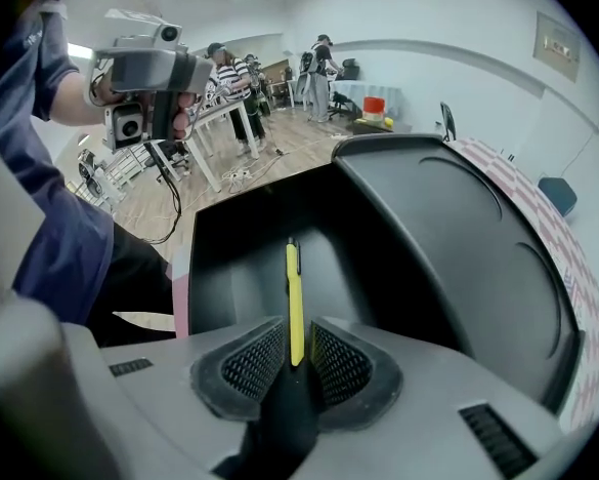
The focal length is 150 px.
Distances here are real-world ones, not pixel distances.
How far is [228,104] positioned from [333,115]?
2.49 m

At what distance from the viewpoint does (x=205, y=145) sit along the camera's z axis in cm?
221.8

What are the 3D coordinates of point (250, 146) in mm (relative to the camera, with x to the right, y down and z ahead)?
(-639, -1223, 1783)

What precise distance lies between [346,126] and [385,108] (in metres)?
0.89

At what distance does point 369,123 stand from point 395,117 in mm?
1703

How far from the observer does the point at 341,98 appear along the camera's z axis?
2303 mm

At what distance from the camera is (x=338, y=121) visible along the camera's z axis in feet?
8.25

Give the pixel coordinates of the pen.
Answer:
[294, 298]

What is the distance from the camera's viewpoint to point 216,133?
310.3 centimetres

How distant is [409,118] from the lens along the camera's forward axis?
5.730ft

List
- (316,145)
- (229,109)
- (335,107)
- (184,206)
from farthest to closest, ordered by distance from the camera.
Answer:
(335,107) > (316,145) > (184,206) > (229,109)

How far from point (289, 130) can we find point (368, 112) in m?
1.80

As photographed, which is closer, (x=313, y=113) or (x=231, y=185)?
(x=231, y=185)

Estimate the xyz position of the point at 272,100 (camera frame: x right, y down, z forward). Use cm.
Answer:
(-83.6, -442.4, 385.9)

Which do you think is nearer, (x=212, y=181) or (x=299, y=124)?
(x=212, y=181)

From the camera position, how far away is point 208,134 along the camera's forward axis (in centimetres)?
322.5

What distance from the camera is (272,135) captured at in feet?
7.83

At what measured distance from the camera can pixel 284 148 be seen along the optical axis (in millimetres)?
2033
